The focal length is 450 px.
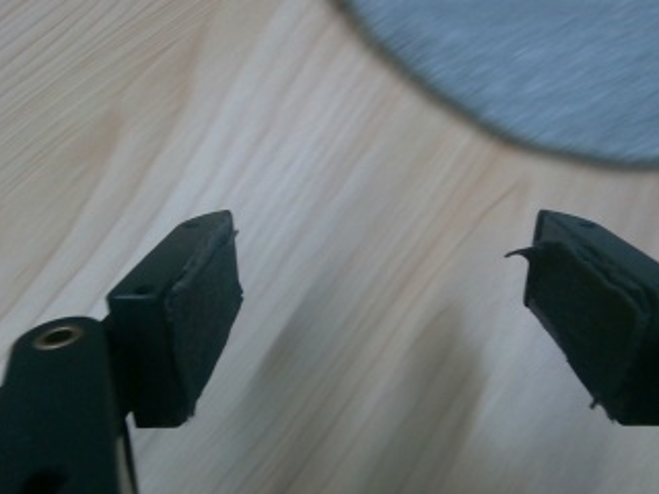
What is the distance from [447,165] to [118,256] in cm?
10.6

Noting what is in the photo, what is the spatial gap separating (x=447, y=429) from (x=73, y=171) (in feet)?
0.450

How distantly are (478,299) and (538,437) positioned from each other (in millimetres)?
39

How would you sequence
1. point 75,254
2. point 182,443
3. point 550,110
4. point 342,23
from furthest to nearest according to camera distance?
point 342,23
point 550,110
point 75,254
point 182,443

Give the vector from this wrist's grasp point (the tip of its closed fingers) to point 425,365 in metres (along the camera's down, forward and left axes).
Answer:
(0.030, 0.008, -0.010)

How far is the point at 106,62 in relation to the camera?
0.167 meters

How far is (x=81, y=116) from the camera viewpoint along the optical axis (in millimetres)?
157

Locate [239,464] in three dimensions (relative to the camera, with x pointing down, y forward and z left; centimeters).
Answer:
(5.3, 11.0, 2.2)

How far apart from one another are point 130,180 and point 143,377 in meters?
0.089

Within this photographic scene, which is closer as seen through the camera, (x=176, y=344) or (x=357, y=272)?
(x=176, y=344)

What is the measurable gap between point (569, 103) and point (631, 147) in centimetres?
2.6

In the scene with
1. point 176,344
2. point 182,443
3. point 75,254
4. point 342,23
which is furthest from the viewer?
point 342,23

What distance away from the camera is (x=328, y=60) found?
167 mm

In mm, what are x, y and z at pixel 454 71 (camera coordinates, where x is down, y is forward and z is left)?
(-66, 164, -47)

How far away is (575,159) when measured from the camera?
0.484ft

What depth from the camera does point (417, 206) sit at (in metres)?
0.140

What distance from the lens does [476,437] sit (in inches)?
4.40

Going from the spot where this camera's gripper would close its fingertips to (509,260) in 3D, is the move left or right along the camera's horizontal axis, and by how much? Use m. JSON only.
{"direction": "right", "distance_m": 0.039}

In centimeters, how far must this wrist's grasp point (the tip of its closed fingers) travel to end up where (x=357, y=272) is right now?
2.2

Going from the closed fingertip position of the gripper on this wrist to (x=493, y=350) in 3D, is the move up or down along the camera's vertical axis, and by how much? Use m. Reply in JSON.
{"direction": "down", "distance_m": 0.027}

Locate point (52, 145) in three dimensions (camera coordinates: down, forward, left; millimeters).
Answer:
(-34, 151, 91)

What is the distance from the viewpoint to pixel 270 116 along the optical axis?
0.511ft

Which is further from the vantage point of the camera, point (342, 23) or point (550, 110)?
point (342, 23)

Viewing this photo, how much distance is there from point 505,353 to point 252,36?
14.5 centimetres

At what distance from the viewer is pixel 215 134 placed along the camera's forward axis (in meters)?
0.153

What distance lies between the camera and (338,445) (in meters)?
0.112
